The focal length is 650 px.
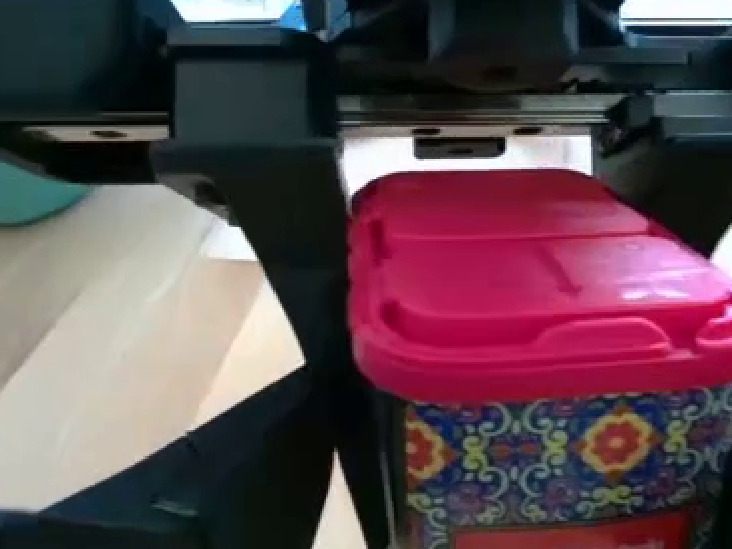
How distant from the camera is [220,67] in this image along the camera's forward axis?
4.07 inches

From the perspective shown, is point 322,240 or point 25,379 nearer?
point 322,240

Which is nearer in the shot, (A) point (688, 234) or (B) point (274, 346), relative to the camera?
(A) point (688, 234)

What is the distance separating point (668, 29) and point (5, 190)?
0.441 m

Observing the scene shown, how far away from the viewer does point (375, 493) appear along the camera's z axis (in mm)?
116

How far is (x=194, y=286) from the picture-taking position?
33.4 cm

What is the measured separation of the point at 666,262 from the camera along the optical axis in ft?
0.237

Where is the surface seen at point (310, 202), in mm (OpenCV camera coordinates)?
(-8, -11, 104)

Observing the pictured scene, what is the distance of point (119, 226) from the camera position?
0.382 m

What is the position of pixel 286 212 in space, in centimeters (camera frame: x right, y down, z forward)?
(-1.2, -1.0, 10.5)

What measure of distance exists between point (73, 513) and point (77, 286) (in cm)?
30.9

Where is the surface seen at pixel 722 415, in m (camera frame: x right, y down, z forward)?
(0.038, 0.015, 0.066)

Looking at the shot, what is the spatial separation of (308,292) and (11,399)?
24.0 cm

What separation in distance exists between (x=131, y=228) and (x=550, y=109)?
1.008ft

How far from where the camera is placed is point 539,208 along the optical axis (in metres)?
0.089

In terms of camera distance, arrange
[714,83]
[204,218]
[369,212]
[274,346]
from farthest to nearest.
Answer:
[204,218] > [274,346] > [714,83] > [369,212]

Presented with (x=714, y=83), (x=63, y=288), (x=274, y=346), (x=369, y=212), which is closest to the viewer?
(x=369, y=212)

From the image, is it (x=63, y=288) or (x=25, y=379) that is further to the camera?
(x=63, y=288)

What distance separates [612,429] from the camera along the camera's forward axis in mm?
65

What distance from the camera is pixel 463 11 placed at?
94 millimetres

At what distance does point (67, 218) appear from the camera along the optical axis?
39.7 centimetres

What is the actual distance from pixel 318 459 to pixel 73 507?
0.124 feet

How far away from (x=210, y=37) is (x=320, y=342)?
0.052 m
